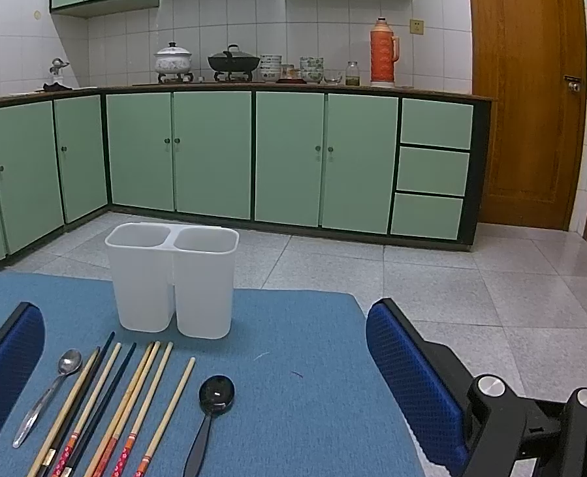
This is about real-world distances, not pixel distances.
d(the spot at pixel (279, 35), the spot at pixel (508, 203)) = 186 cm
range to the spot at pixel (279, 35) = 230 cm
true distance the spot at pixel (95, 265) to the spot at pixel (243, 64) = 137 cm
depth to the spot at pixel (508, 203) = 242 cm
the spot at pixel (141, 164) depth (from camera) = 221 cm
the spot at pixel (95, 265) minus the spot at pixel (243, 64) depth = -44 cm
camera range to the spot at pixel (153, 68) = 251 cm
